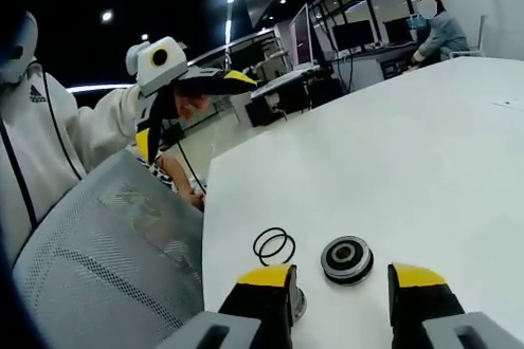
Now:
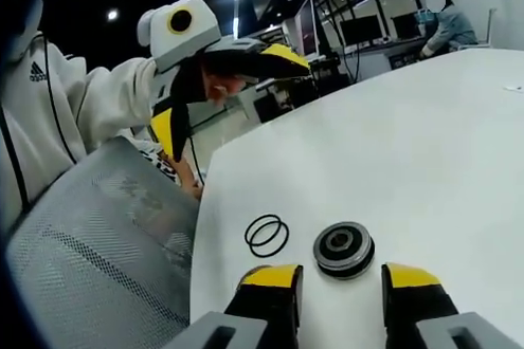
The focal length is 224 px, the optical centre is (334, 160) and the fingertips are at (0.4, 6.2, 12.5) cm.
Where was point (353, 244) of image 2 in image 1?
[355, 256]
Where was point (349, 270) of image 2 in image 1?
[353, 278]
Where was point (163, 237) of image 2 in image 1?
[162, 244]
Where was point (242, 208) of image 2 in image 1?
[246, 221]
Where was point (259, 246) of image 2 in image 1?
[268, 258]
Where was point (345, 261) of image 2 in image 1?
[349, 271]
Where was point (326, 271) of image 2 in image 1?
[332, 279]
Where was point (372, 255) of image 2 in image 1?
[371, 265]
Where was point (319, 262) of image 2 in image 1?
[325, 271]
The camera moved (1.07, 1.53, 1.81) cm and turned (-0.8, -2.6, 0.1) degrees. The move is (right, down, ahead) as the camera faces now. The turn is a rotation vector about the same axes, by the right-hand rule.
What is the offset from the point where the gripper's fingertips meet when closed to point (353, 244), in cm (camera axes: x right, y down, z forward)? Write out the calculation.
In image 1: (355, 256)
Lens distortion: too large to triangulate
Depth by eye ≈ 14.0 cm
Right of the camera ≈ 1.2 cm
Down from the camera ≈ 5.6 cm
Offset = (right, down, depth) − fingertips = (1.2, 5.6, 14.0) − (0.4, 6.2, 12.5) = (0.8, -0.6, 1.5) cm
Is that point where the fingertips would close? maybe
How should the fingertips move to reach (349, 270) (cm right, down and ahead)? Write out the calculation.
In image 1: (353, 278)
Lens distortion: large, but it mostly cancels out here
With the camera's turn undone = (353, 278) rotated by (0.8, 2.6, -0.1) degrees = (363, 275)
Parallax in x = 363 − 349 = 14 px
Pixels from centre = 363 − 334 = 29 px
Depth = (focal length × move right − pixels from centre × move ahead) / parallax = (224 × 1.07 − 29 × 1.81) / 14 = (239.68 − 52.49) / 14 = 187.19 / 14 = 13.4 cm
Right of the camera ≈ 1.0 cm
Down from the camera ≈ 7.2 cm
Offset = (right, down, depth) − fingertips = (1.0, 7.2, 13.4) − (0.4, 6.2, 12.5) = (0.6, 1.0, 0.9) cm
Is that point where the fingertips would close? maybe
